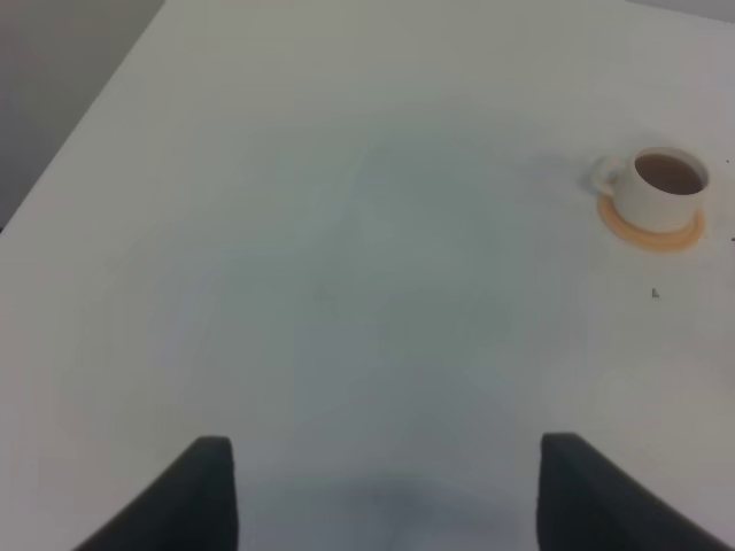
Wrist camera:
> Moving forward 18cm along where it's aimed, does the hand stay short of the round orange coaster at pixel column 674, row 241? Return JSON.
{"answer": true}
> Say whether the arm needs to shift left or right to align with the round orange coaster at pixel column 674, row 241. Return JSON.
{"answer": "right"}
